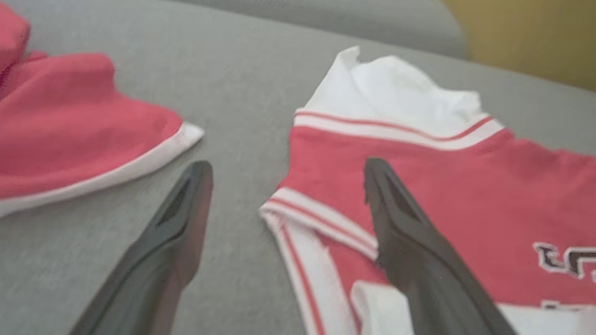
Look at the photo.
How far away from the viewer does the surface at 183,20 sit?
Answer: I'd say 32.7 centimetres.
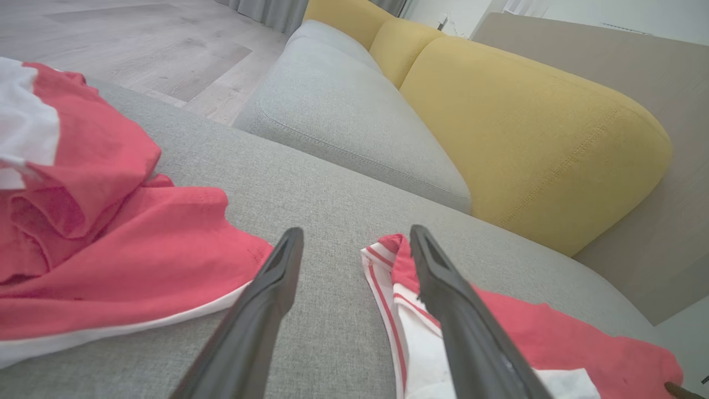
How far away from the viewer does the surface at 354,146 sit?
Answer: I'd say 53.5 centimetres.
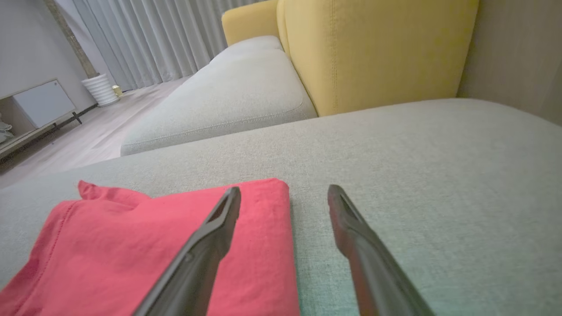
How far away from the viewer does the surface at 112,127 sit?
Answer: I'd say 196.1 centimetres.
